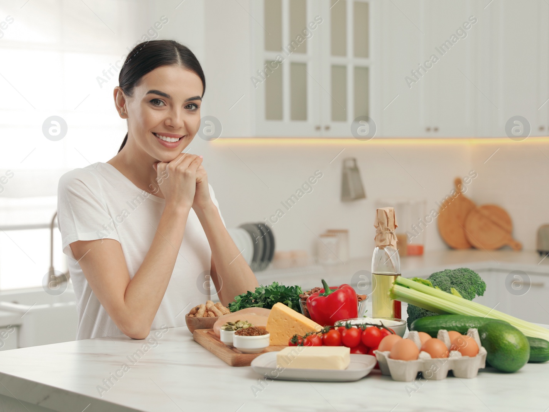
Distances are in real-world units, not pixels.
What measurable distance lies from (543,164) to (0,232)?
3.28 metres

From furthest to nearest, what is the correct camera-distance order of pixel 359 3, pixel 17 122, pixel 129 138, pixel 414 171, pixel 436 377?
1. pixel 414 171
2. pixel 359 3
3. pixel 17 122
4. pixel 129 138
5. pixel 436 377

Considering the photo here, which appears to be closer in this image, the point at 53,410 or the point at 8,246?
the point at 53,410

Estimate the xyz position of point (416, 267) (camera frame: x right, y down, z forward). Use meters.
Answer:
(0.81, 0.35, 3.49)

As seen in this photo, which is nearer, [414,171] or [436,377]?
[436,377]

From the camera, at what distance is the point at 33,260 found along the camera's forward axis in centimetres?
293

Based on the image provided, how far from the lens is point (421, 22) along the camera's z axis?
3.76m

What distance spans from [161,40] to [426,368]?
1.14 meters

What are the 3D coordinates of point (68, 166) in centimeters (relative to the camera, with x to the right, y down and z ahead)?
(-99, -19, 299)

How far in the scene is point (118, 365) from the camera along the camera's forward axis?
1.18 meters

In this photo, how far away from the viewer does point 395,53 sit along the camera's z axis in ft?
12.1

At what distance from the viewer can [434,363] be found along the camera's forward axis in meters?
1.05

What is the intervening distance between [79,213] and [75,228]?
54mm

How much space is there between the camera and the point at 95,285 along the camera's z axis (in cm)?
150

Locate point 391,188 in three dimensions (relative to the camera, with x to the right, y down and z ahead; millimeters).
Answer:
(801, -121, 4184)

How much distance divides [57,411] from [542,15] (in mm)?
3578

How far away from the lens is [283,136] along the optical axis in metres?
3.31

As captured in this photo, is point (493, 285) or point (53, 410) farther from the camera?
point (493, 285)

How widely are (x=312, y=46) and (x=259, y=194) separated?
892 millimetres

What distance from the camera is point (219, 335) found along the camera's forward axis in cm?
131

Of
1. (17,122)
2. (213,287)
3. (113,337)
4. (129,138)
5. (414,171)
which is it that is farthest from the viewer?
(414,171)

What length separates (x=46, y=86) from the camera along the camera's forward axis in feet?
9.56

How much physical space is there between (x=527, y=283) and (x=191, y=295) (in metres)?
2.46
